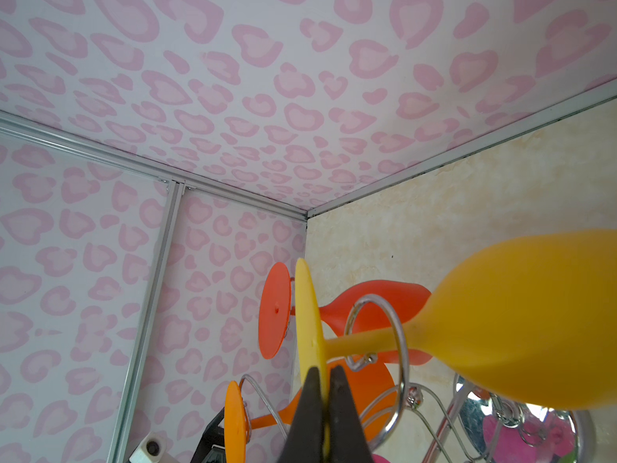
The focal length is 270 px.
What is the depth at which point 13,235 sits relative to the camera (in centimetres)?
57.8

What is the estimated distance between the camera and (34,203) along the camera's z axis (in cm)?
59.8

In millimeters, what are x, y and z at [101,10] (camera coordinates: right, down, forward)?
(-259, -260, 349)

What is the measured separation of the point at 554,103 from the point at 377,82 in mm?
258

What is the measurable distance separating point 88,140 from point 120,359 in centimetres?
47.9

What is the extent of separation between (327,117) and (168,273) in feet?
1.804

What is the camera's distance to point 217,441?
407 mm

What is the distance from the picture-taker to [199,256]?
0.758 meters

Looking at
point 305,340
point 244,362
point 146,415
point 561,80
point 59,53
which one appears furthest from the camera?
point 244,362

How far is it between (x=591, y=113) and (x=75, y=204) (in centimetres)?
94.7

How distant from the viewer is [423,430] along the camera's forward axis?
41.9 cm

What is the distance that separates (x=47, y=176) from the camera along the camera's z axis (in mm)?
614

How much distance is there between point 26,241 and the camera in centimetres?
58.6

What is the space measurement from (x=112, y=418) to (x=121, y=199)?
469 millimetres

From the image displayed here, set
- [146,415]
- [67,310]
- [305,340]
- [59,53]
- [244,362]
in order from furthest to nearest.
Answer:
[244,362]
[146,415]
[67,310]
[59,53]
[305,340]

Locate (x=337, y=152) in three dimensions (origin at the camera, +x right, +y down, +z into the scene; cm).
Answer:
(6.5, -15.7, 56.5)

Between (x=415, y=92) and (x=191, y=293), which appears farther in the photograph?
(x=191, y=293)

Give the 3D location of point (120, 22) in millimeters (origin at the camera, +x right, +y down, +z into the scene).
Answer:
(-243, -255, 360)

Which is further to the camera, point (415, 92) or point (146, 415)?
point (146, 415)

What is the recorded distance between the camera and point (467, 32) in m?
0.299

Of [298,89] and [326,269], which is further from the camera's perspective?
[326,269]

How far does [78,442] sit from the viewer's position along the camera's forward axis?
0.583 meters

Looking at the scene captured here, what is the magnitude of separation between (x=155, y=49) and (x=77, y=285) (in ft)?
1.684
